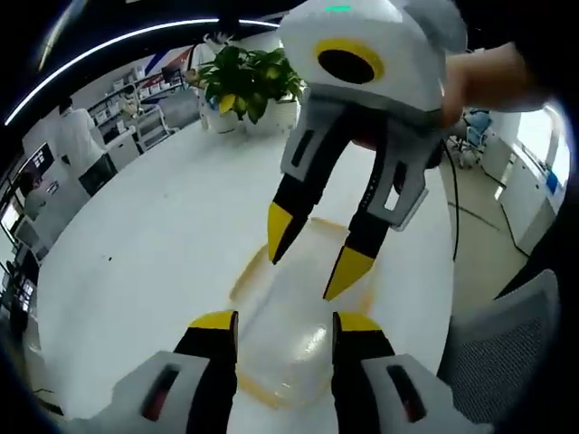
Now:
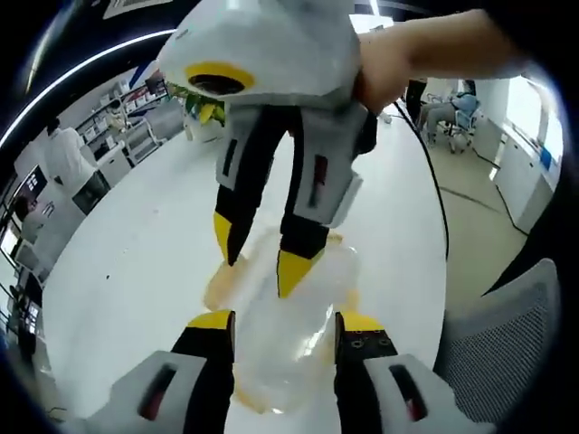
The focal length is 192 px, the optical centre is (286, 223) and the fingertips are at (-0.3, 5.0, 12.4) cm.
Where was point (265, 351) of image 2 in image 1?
[270, 348]
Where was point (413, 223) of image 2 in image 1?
[426, 234]
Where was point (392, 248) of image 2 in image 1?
[406, 256]
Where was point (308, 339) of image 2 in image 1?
[311, 337]
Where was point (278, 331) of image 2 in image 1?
[284, 327]
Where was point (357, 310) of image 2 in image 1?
[368, 313]
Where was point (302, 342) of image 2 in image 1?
[305, 340]
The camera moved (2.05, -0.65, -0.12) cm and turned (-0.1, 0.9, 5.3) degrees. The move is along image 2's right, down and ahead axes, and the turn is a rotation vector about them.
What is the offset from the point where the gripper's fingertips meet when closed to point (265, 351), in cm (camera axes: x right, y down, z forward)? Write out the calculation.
Match in image 1: (270, 348)
Lens distortion: too large to triangulate
Depth ≈ 18.3 cm
Right of the camera ≈ -2.4 cm
Down from the camera ≈ 14.5 cm
Offset = (right, down, depth) - fingertips = (-2.4, 14.5, 18.3) - (-0.3, 5.0, 12.4) = (-2.1, 9.5, 5.9) cm
Between the fingers? no
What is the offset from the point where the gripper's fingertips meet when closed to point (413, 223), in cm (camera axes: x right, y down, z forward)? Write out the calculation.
Match in image 1: (426, 234)
Lens distortion: too large to triangulate
Depth ≈ 27.0 cm
Right of the camera ≈ 21.3 cm
Down from the camera ≈ 0.0 cm
Offset = (right, down, depth) - fingertips = (21.3, 0.0, 27.0) - (-0.3, 5.0, 12.4) = (21.6, -5.0, 14.6) cm
Between the fingers? no
